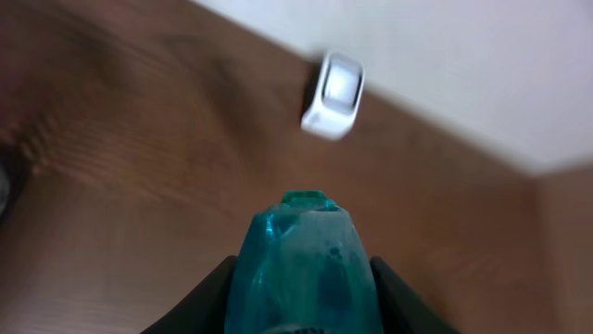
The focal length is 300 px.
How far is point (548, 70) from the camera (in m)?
0.564
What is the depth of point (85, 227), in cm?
37.0
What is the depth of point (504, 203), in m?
0.796
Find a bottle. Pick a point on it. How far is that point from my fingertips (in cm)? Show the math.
Where the fingertips would meet: at (295, 274), depth ≈ 9.5 cm
Bottle: at (303, 292), depth ≈ 6.7 cm
Ahead = object depth − fingertip depth = 6.7 − 9.5 = -2.8 cm
Right of the fingertips ≈ 0.2 cm
Down from the fingertips ≈ -0.6 cm
Total distance = √(ahead² + right² + down²) = √((-2.8)² + 0.2² + (-0.6)²) = 2.9 cm
